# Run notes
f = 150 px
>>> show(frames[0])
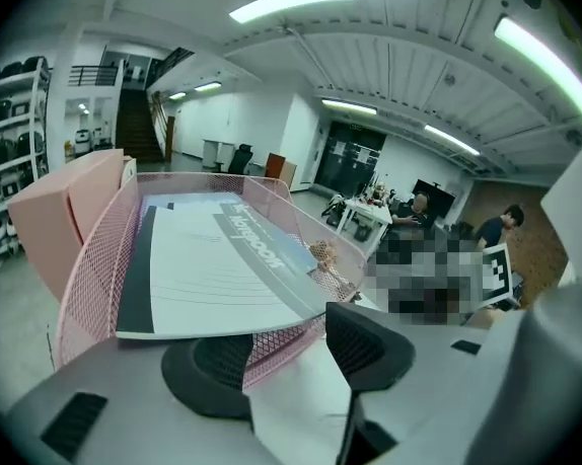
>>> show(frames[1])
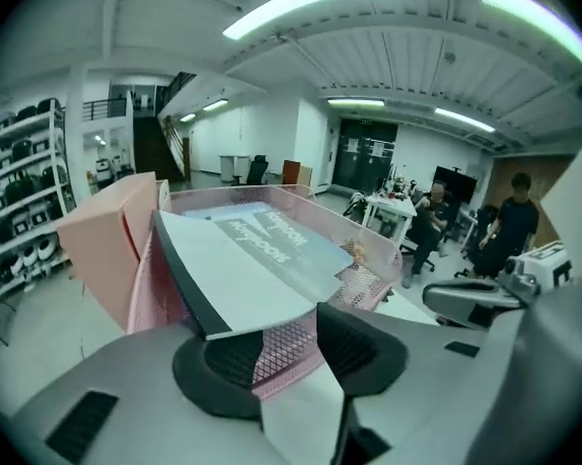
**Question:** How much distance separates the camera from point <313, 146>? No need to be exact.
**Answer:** 3.5 metres

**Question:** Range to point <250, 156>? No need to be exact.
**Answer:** 3.6 metres

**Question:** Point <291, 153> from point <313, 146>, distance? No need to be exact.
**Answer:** 0.9 metres

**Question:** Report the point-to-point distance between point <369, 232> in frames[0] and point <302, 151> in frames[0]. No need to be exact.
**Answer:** 2.7 metres

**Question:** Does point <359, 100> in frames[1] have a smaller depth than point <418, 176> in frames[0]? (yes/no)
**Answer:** yes

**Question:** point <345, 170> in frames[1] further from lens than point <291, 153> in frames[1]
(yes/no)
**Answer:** yes

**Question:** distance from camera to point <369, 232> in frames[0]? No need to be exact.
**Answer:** 2.7 metres

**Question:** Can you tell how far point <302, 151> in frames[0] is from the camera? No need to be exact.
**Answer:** 3.8 metres

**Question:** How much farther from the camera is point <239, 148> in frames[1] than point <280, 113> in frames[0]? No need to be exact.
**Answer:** 1.0 metres

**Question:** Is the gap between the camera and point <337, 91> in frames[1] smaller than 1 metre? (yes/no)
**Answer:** no

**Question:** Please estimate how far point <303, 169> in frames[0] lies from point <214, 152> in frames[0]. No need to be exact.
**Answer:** 2.5 metres

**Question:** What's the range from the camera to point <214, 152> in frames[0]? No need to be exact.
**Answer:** 3.4 metres

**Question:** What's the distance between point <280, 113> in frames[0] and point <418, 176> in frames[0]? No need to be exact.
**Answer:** 4.2 metres

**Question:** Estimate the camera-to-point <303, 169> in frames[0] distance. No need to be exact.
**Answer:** 4.3 metres

